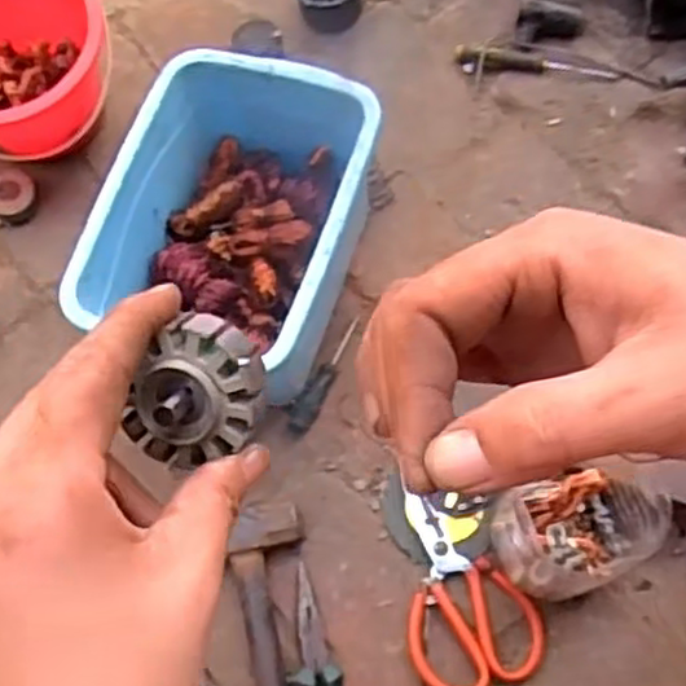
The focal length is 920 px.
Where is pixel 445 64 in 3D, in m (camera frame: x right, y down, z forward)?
(0.100, -0.271, 0.901)

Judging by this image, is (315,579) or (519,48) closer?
(315,579)

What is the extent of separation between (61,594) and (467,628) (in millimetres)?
565

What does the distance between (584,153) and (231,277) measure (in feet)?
1.15

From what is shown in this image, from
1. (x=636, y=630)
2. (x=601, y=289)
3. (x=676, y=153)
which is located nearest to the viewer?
(x=601, y=289)

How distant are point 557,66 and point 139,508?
2.367 feet

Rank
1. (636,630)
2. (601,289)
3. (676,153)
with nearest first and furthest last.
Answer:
(601,289) < (636,630) < (676,153)

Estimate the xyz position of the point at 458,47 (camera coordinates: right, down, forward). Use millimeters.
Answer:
(112, -286, 899)

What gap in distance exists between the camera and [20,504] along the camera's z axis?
22.4 cm

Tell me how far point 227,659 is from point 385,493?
191 mm

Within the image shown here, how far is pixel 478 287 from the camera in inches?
9.00

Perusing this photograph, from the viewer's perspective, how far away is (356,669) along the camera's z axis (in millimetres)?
743

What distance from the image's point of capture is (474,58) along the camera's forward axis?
896mm

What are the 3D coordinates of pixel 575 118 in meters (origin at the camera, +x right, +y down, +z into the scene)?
(0.220, -0.212, 0.874)

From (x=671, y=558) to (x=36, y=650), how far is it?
0.64 metres

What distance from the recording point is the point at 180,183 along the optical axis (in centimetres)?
82.8

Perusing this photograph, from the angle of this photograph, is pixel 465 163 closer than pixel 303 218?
No

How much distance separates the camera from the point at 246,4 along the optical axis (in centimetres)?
94.2

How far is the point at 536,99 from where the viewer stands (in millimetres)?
888

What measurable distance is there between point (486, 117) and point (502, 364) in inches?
25.70

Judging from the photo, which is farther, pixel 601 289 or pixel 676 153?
pixel 676 153

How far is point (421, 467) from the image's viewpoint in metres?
0.22

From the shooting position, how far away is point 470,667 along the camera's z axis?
72.7 centimetres
